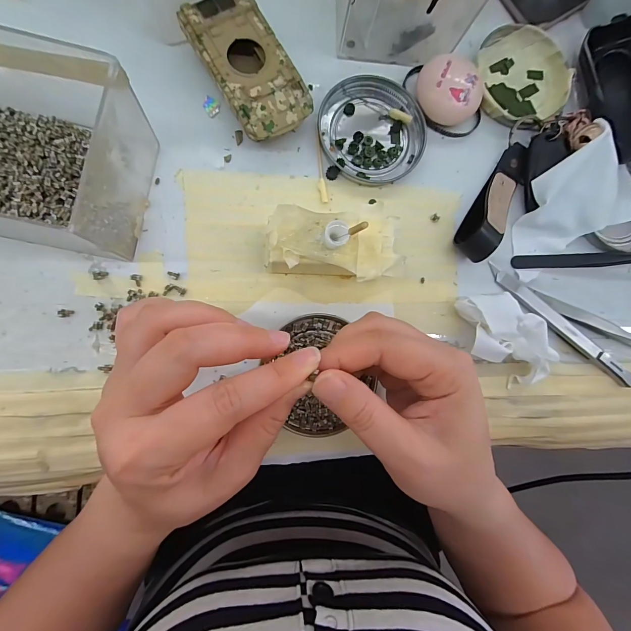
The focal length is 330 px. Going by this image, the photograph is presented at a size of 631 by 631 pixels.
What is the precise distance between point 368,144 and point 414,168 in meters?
0.039

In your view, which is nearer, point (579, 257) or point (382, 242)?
point (382, 242)

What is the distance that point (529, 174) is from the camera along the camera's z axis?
9.84 inches

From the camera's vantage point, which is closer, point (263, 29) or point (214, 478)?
point (214, 478)

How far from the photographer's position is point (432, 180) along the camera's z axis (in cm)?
25.3

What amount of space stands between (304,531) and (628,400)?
27.6 centimetres

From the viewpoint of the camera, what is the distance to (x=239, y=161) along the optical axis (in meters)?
0.235

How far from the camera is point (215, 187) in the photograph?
0.758 ft

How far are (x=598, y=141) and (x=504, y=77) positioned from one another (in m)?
0.088

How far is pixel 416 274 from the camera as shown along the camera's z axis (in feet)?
0.805

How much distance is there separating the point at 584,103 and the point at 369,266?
241 mm

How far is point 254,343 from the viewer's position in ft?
0.468

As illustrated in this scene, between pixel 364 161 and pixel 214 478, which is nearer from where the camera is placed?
pixel 214 478

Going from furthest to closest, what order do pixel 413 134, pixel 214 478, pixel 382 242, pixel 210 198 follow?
1. pixel 413 134
2. pixel 210 198
3. pixel 382 242
4. pixel 214 478

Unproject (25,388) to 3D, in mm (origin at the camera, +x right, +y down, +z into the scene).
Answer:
(-178, 45, 204)

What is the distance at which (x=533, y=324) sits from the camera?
234 mm

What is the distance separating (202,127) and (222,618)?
301 millimetres

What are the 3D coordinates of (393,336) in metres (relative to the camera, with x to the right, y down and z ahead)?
(0.037, 0.010, 0.157)

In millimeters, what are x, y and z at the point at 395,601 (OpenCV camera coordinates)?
(46, 165, 191)

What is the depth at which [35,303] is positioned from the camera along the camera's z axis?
21.0 centimetres

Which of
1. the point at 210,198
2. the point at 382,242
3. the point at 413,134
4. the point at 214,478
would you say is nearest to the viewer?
the point at 214,478

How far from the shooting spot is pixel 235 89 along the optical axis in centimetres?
21.4
